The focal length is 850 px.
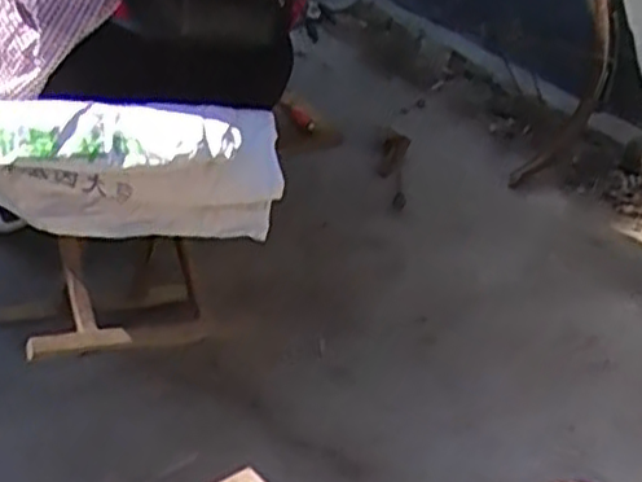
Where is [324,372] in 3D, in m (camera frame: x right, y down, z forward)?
(0.005, 0.191, 1.237)

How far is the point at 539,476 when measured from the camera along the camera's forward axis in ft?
3.692

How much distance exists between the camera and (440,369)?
1252mm

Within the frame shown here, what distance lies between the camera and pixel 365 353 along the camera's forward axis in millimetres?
1288

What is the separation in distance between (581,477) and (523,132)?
2.585 ft

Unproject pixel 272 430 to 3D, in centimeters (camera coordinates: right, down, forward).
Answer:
(-6.6, 25.6, 114.7)

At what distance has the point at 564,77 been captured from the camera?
1.587 meters

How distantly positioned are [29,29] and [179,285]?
1.405 feet

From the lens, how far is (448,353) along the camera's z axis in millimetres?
1276

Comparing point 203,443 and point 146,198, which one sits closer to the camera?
point 146,198

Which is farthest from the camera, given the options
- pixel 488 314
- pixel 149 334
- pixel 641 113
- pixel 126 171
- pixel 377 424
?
pixel 641 113

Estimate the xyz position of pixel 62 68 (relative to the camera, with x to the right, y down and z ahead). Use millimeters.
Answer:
(-301, -201, 986)

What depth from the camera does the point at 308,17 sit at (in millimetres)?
1076

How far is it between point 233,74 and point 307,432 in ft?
1.585

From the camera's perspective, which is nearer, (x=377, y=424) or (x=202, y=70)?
(x=202, y=70)

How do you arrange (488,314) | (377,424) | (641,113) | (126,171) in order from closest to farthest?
(126,171) → (377,424) → (488,314) → (641,113)

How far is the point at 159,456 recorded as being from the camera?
1.128m

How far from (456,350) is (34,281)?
0.643 metres

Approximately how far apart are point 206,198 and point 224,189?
2.4 cm

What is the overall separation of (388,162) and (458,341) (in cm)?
46.5

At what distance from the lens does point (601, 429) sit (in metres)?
1.167

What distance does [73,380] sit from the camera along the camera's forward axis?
3.943ft

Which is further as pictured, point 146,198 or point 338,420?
point 338,420
